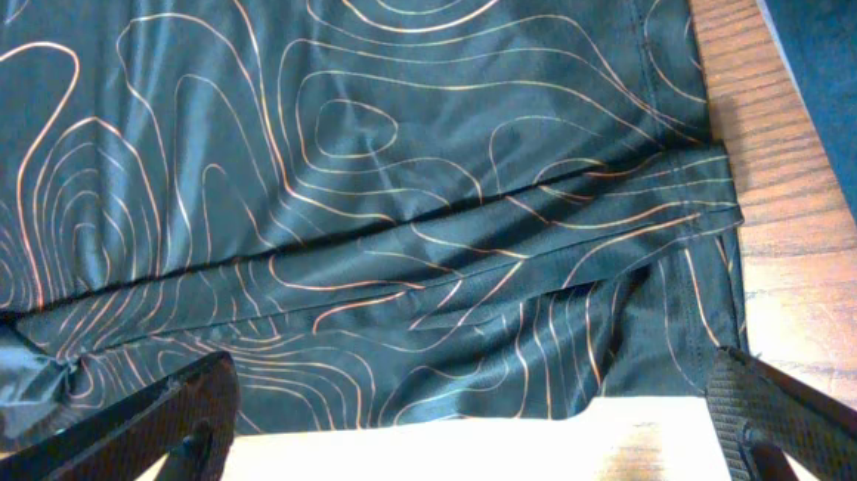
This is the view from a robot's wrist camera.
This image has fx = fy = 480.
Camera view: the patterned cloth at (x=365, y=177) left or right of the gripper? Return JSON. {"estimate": "left"}
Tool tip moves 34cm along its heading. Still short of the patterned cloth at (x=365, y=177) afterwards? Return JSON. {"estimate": false}
